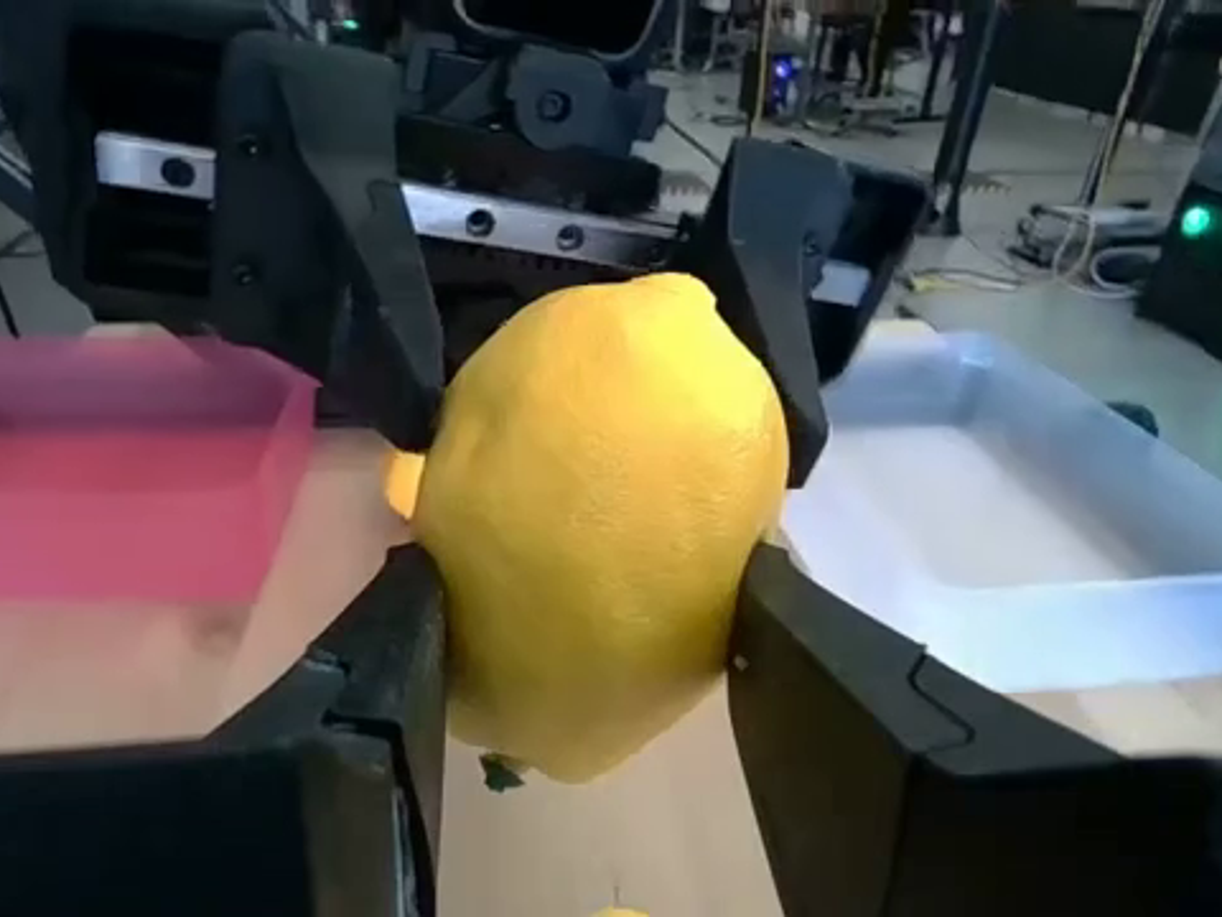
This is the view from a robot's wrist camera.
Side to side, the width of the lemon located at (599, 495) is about 4 cm.
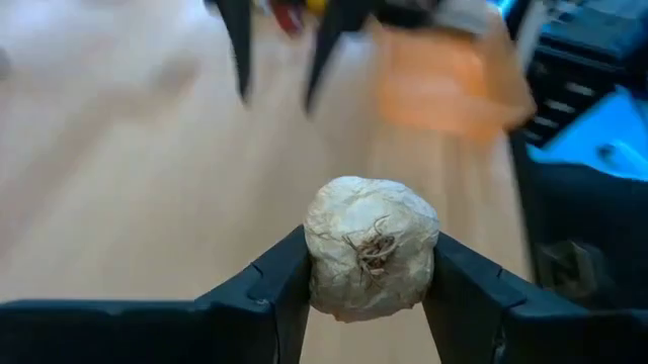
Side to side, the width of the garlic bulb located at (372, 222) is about 3 cm.
